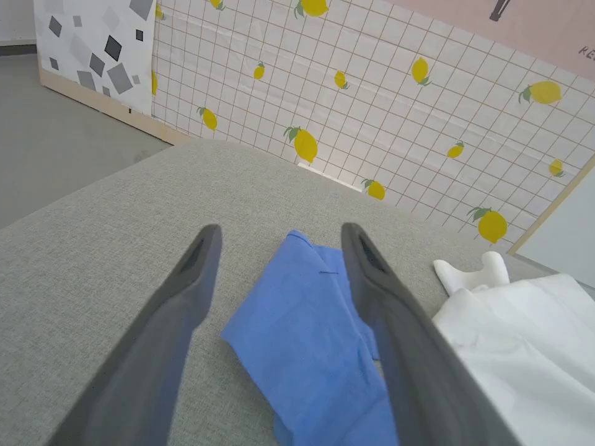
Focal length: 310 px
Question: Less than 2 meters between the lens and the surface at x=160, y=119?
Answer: yes

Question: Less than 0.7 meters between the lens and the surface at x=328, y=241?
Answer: yes

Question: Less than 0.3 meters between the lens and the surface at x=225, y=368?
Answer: yes

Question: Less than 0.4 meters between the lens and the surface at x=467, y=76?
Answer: no

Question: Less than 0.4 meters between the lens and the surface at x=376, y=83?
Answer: no

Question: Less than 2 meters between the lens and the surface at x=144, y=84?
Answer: yes

